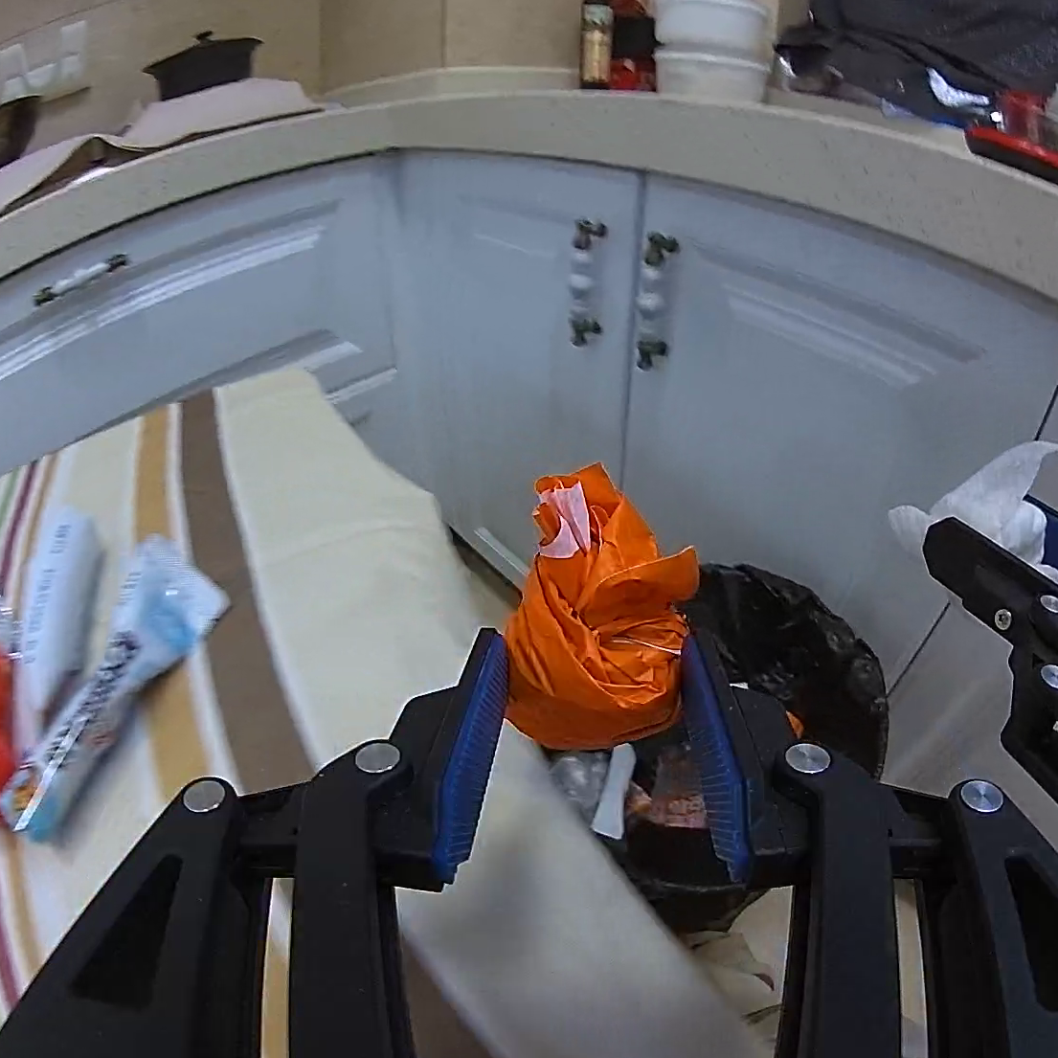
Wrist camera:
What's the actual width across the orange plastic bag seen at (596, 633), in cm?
About 3.4 cm

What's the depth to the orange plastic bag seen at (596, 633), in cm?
About 11.6 cm

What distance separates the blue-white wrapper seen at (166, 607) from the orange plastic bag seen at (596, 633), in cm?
About 18.2 cm

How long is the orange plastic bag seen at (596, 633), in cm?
About 5.7 cm

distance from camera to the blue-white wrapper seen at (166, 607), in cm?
About 18.4 cm

